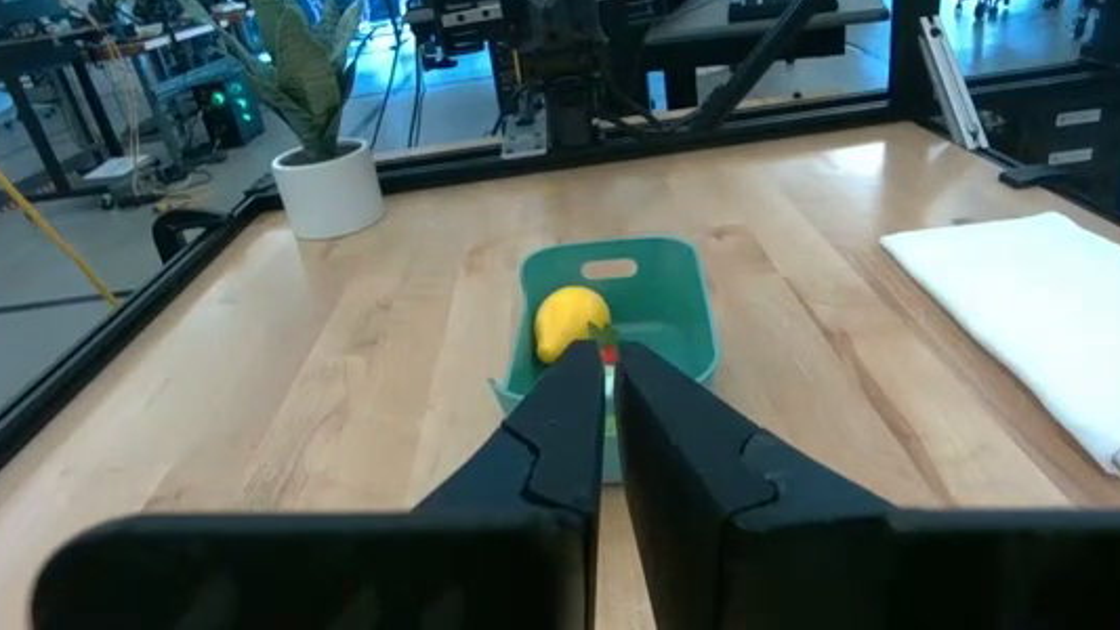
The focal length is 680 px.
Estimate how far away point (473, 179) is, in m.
0.744
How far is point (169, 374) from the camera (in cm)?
46.0
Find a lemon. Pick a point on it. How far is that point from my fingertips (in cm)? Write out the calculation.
Where the fingertips would meet: pixel (612, 377), depth ≈ 11.0 cm
Lemon: pixel (574, 307), depth ≈ 39.2 cm
Ahead = object depth - fingertip depth = 39.2 - 11.0 = 28.2 cm
Right of the fingertips ≈ 0.4 cm
Down from the fingertips ≈ 0.9 cm
Distance = sqrt(ahead^2 + right^2 + down^2) = sqrt(28.2^2 + 0.4^2 + 0.9^2) = 28.2 cm
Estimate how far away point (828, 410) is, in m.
0.333
